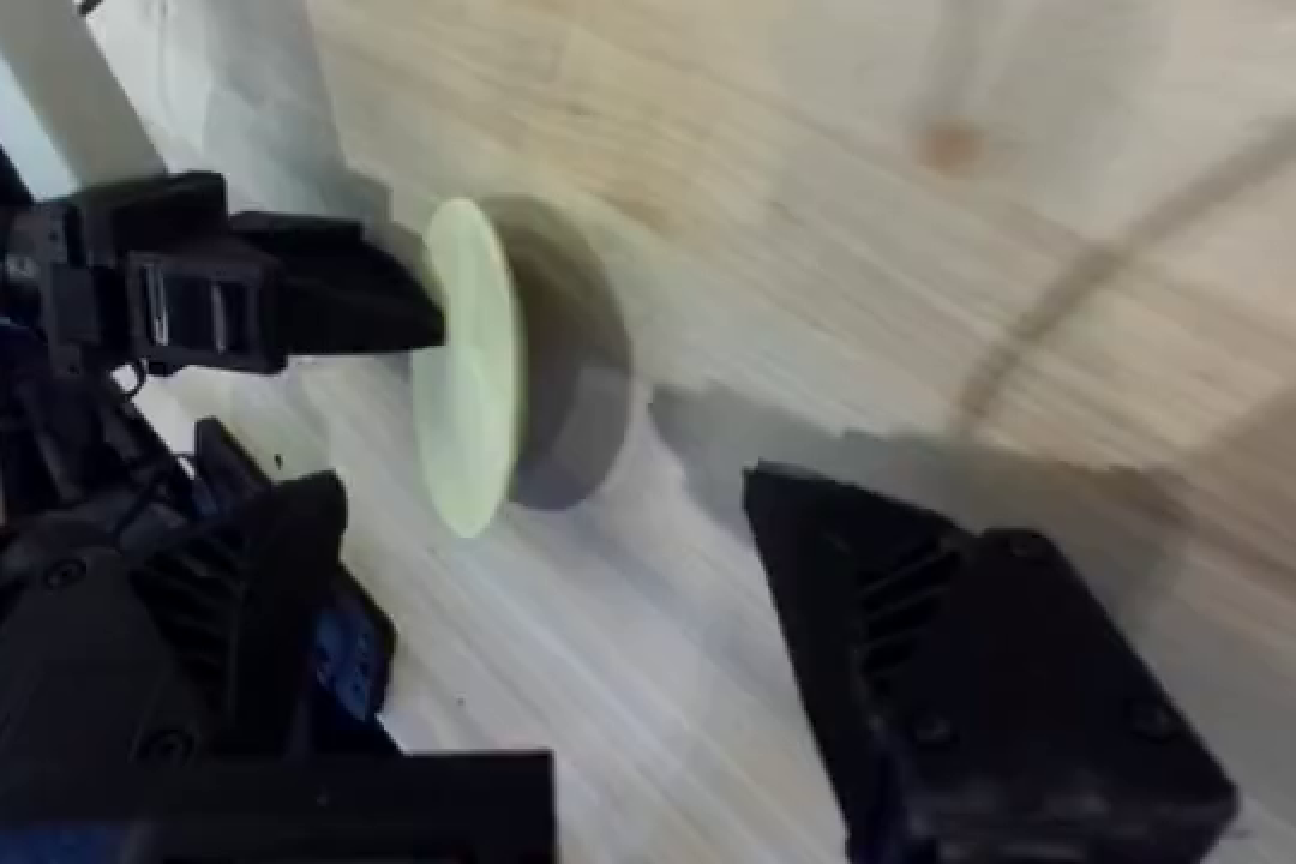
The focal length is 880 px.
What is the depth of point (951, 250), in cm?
19.8
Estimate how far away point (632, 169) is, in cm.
25.8
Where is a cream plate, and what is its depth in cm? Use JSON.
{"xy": [474, 363], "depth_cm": 29.7}
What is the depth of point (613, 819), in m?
0.335
